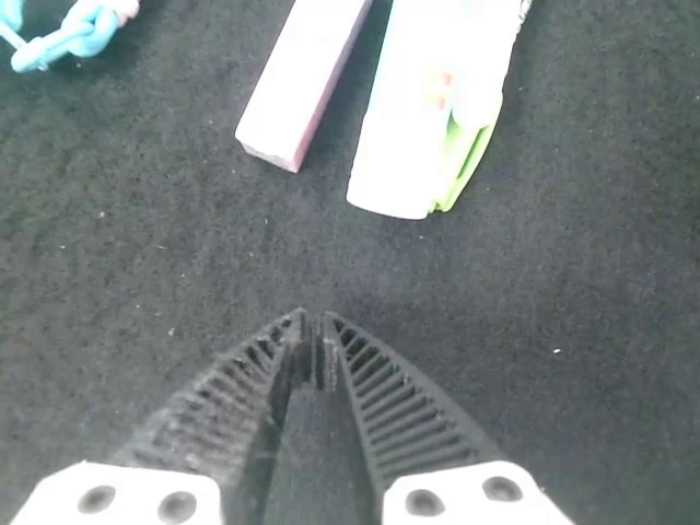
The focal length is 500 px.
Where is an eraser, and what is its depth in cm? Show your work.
Location: (307, 77)
Endpoints: (268, 59), (334, 87)
Size in pixels = sqrt((334 - 268)**2 + (87 - 59)**2) = 72 px
True size ~ 2.0 cm
Depth = focal length * true size / size in pixels = 500 * 2.0 / 72 = 13.9 cm
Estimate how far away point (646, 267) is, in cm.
14.2
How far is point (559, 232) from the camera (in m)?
0.14
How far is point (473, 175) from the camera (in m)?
0.14
